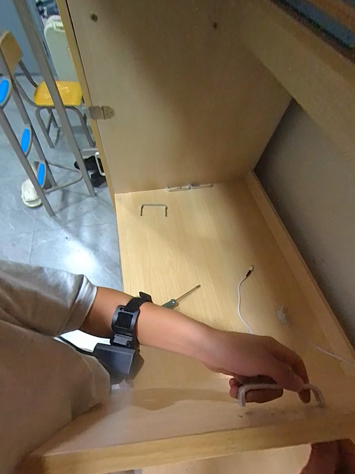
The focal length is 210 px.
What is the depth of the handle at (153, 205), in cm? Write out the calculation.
Edge pixels: (140, 209), (167, 210)
True size: about 10.9 cm
Size in the image = sqrt((167 - 140)^2 + (210 - 209)^2) = 27 px
Distance from the camera = focal length * true size / size in the image = 210 * 10.9 / 27 = 84.8 cm
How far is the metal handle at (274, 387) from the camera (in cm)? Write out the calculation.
Edge pixels: (237, 396), (323, 396)
True size: about 10.0 cm
Size in the image = 323 - 237 = 86 px
Distance from the camera = focal length * true size / size in the image = 210 * 10.0 / 86 = 24.4 cm
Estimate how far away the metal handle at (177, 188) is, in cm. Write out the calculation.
Edge pixels: (166, 190), (191, 186)
True size: about 10.5 cm
Size in the image = sqrt((191 - 166)^2 + (190 - 186)^2) = 25 px
Distance from the camera = focal length * true size / size in the image = 210 * 10.5 / 25 = 88.2 cm
